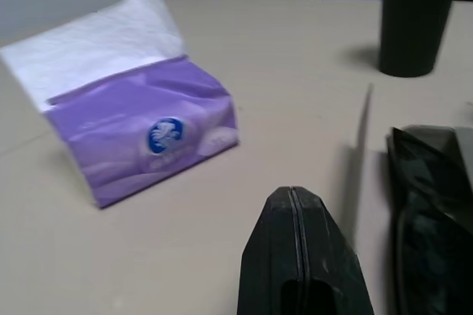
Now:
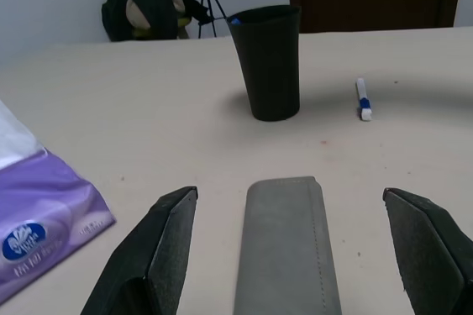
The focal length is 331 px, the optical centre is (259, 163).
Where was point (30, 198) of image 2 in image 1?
[173, 97]
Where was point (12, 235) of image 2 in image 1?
[156, 127]
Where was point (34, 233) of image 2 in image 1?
[175, 130]
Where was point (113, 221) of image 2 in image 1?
[236, 143]
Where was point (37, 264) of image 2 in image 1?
[169, 164]
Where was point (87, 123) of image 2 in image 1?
[201, 57]
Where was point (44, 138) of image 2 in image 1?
hidden
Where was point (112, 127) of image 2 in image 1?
[225, 63]
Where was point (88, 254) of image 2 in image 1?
[213, 167]
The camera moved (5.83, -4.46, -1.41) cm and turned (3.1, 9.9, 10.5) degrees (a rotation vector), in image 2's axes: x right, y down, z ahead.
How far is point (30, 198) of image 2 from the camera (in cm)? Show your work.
Same point in image 1: (173, 97)
Lens distortion: small
Without the rotation = (173, 97) rotated by (-3.1, -9.9, -10.5) degrees = (100, 135)
Shift in x = 100 - 30 = 70 px
Pixels from centre = 100 - 259 = -159 px
Depth = (focal length * move right - pixels from centre * move ahead) / shift = (331 * 5.83 - (-159) * (-1.41)) / 70 = (1929.73 - 224.19) / 70 = 1705.54 / 70 = 24.4 cm
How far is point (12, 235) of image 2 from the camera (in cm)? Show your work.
Same point in image 1: (156, 127)
Lens distortion: small
Without the rotation = (156, 127) rotated by (-3.1, -9.9, -10.5) degrees = (86, 169)
Shift in x = 86 - 12 = 74 px
Pixels from centre = 86 - 259 = -173 px
Depth = (focal length * move right - pixels from centre * move ahead) / shift = (331 * 5.83 - (-173) * (-1.41)) / 74 = (1929.73 - 243.93) / 74 = 1685.8 / 74 = 22.8 cm
